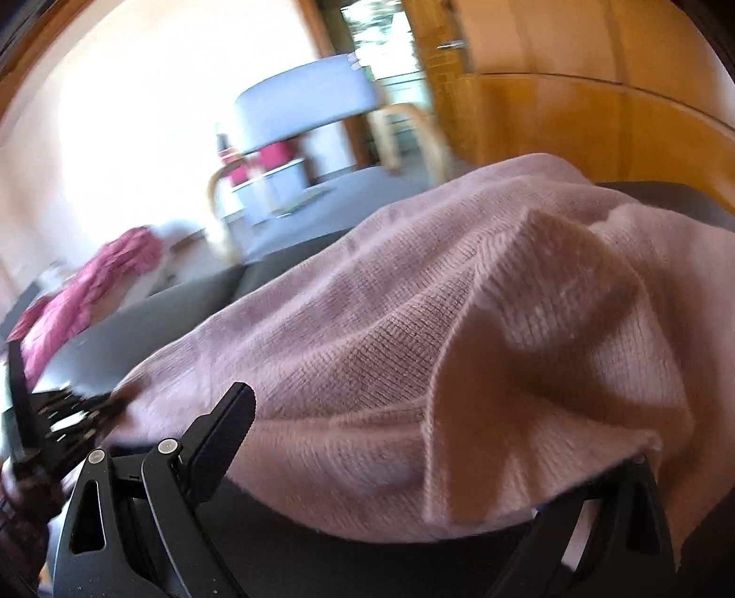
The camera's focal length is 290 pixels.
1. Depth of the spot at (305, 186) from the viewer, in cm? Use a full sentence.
In camera coordinates, the spot at (305, 186) has a depth of 203.7 cm.
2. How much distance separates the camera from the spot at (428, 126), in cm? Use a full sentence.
The camera is separated from the spot at (428, 126) by 51.4 cm.
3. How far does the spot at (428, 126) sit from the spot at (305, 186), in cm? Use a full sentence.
Measured point to point, the spot at (305, 186) and the spot at (428, 126) are 170.6 cm apart.
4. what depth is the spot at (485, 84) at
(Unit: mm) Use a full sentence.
In camera coordinates, the spot at (485, 84) has a depth of 917 mm.
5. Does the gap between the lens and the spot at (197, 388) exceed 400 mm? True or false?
False.
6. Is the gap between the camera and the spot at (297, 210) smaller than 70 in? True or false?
True.
